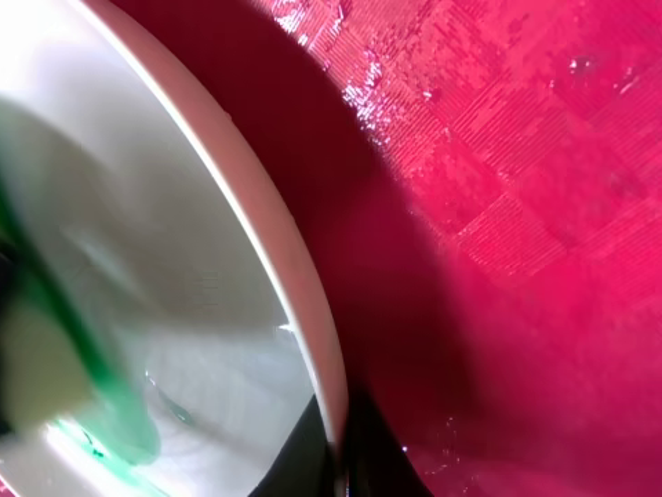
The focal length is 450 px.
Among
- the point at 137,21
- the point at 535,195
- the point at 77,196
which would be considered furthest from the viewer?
the point at 77,196

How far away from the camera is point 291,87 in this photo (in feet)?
0.254

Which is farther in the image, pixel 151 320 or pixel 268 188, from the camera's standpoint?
pixel 151 320

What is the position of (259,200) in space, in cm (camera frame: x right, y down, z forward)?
(-1.3, -0.9, 8.1)

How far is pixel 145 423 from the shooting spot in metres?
0.135

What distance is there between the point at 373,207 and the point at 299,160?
0.016m

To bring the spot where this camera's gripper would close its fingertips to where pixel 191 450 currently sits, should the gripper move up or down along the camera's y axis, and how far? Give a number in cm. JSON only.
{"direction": "down", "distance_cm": 2.3}

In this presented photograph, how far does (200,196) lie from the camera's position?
9.1 centimetres

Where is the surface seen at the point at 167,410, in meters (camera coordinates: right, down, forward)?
(-0.046, 0.046, 0.127)

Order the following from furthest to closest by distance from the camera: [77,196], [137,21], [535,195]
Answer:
[77,196] → [137,21] → [535,195]

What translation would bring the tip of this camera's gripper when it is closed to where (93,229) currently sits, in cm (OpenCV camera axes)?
(-6.2, -3.9, 1.9)

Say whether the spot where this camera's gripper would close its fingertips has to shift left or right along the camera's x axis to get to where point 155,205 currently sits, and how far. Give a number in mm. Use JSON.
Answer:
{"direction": "left", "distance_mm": 41}

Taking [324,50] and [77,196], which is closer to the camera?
[324,50]

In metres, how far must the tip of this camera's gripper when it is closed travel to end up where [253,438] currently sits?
0.031

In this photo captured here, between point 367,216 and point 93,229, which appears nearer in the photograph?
point 367,216

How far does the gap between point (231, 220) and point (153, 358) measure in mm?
55

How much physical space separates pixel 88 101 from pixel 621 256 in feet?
0.344

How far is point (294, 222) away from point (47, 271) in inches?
3.43

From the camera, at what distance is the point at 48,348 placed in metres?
0.128

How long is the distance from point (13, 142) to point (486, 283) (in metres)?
0.121

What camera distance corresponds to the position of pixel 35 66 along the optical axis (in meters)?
0.101

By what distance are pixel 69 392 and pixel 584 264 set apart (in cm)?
13.8

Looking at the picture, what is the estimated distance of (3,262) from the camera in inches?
4.73

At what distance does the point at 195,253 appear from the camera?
0.098m

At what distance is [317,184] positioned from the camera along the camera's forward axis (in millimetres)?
82

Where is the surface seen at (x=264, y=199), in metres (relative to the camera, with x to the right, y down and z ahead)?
(-0.012, -0.009, 0.082)

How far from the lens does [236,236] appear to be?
90 mm
